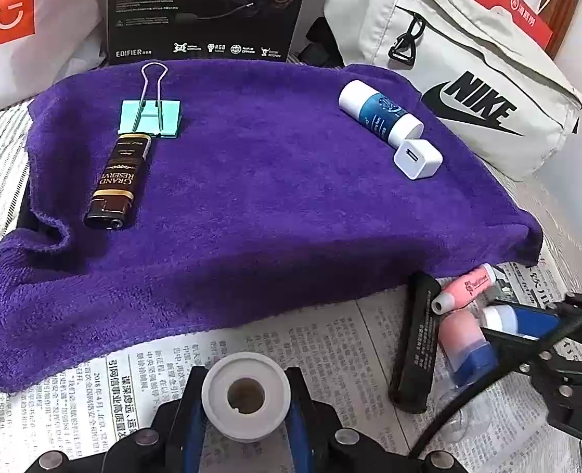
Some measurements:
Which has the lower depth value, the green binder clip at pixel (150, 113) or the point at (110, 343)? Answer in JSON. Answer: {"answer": "point at (110, 343)"}
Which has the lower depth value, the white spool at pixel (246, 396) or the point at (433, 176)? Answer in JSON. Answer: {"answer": "white spool at pixel (246, 396)"}
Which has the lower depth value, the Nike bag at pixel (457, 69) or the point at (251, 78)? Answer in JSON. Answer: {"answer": "point at (251, 78)"}
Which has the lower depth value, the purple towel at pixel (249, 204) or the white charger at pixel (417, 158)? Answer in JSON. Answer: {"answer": "purple towel"}
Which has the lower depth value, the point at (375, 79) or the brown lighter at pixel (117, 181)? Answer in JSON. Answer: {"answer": "brown lighter at pixel (117, 181)"}
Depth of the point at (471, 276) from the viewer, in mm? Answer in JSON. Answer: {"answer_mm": 178}
